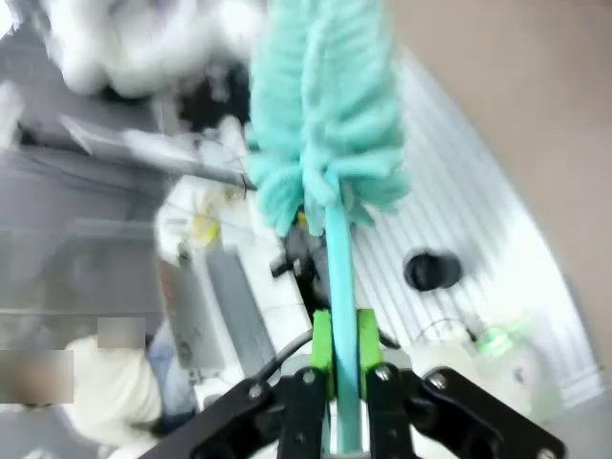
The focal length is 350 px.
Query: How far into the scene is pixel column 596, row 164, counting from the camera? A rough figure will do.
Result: 0.33 m
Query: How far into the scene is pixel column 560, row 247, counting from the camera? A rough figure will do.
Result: 0.37 m
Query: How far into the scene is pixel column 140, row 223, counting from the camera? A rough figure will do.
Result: 2.32 m
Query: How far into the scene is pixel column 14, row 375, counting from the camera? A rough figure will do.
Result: 0.90 m
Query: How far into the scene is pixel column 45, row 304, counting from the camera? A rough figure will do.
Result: 1.66 m
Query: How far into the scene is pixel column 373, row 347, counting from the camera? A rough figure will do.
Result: 0.12 m
